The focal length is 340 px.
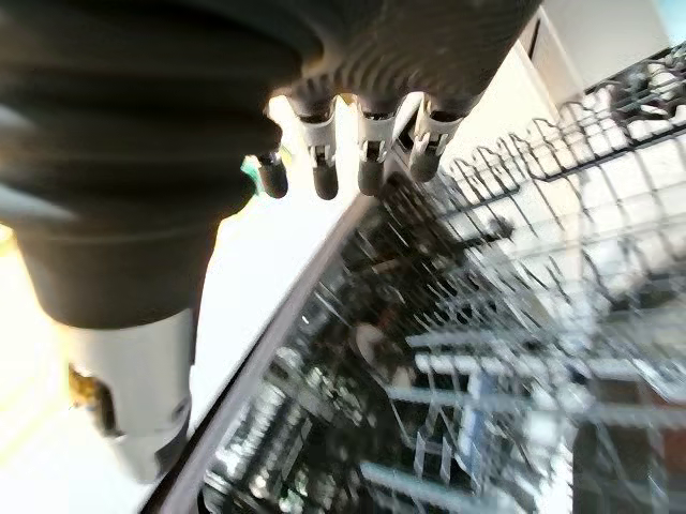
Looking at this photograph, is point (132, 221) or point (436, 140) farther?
point (436, 140)

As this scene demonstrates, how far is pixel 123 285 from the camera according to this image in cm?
6.0

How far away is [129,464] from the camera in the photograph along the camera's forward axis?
3.35 inches

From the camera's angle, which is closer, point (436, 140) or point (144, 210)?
point (144, 210)

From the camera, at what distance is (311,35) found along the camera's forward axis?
64mm

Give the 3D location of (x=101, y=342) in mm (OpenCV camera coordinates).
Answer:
(-42, 13, 63)

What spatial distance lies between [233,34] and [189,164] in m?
0.021

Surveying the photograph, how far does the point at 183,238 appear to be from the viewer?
0.201 feet

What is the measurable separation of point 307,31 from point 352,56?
1.6cm

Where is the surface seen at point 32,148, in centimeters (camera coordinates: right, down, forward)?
(-4.1, -1.7, 4.7)

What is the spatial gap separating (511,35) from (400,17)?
3.3 cm

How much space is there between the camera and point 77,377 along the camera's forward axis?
0.218ft

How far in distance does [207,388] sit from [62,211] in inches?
7.88

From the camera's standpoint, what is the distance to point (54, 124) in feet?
0.149

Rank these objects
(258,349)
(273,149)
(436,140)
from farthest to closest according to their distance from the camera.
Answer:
(258,349) → (436,140) → (273,149)

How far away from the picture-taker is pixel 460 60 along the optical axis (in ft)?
0.270

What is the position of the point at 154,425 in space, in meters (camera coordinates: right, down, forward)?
(-0.040, 0.036, 0.080)

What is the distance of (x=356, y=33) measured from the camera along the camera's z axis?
7.0 centimetres

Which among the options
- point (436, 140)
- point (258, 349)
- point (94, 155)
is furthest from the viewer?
point (258, 349)

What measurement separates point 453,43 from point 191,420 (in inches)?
8.79

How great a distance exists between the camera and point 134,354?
0.068m

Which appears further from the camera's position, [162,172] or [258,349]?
[258,349]
